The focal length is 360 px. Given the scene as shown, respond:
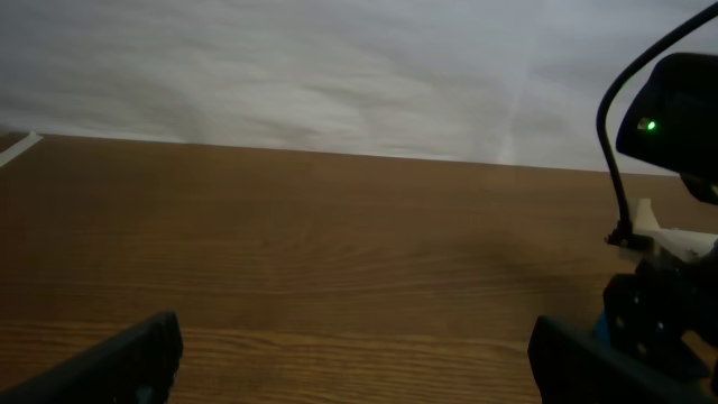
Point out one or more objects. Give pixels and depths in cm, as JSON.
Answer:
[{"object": "pale wall", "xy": [281, 67], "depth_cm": 56.7}]

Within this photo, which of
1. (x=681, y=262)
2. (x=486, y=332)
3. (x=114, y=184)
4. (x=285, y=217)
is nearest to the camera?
(x=681, y=262)

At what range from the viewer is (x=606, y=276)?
0.393m

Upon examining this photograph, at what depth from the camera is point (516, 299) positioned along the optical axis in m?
0.354

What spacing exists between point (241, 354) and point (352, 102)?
0.429 meters

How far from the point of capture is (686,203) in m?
0.559

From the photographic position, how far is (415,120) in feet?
1.994

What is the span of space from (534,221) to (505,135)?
0.196 m

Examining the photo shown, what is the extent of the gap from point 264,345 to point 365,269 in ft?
0.423

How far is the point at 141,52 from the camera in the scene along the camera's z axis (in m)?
0.554

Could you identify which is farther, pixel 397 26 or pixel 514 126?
pixel 514 126

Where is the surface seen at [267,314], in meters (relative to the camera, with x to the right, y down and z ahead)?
(-0.073, 0.098, 0.319)

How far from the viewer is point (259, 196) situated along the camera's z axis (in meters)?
0.489

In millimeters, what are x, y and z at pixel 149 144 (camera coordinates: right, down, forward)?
(-340, -99, 612)

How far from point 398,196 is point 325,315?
24.0 centimetres

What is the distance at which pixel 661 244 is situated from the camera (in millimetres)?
259

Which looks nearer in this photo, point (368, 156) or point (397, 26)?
point (397, 26)

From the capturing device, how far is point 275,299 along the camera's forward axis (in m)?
0.335
